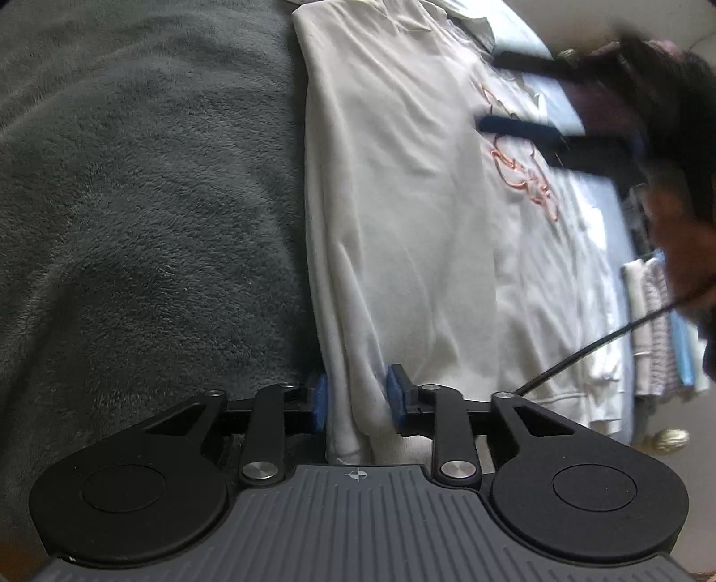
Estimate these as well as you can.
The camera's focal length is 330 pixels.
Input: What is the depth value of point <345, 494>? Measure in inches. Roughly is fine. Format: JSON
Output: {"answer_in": 2}
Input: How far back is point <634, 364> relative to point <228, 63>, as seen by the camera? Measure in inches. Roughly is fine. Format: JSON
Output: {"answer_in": 13}
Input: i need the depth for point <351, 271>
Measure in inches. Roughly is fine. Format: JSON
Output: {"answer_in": 6}
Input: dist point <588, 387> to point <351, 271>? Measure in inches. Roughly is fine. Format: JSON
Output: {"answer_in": 13}
